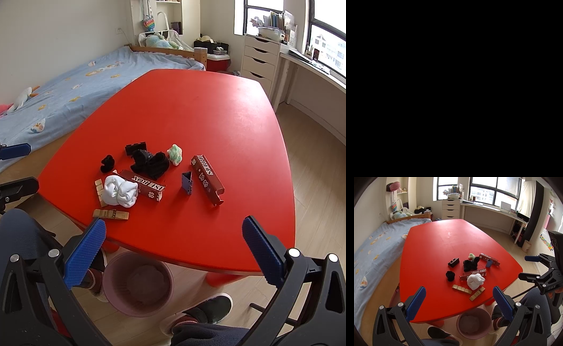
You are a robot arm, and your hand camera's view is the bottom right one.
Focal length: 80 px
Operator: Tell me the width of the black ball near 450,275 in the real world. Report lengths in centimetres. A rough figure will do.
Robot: 3 centimetres.
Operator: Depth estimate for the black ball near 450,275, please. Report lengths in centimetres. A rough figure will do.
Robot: 24 centimetres.
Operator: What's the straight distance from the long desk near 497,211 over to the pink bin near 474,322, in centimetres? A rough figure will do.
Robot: 164 centimetres.
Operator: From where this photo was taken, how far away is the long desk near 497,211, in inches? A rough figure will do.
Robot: 42 inches.
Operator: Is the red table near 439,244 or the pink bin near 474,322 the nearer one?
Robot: The red table.
